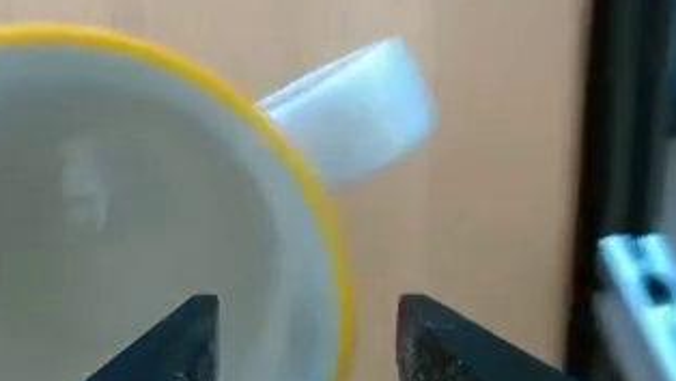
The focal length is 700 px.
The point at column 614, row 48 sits 23 cm from the camera.
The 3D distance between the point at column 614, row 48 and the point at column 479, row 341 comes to 17 cm.
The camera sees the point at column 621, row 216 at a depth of 24 cm.
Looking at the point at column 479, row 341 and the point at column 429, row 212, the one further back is the point at column 429, row 212.
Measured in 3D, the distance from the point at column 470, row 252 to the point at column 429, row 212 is 2 cm.
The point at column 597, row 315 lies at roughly 23 cm from the camera.
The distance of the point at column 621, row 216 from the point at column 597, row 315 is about 3 cm.
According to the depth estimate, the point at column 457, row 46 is 22 cm from the camera.
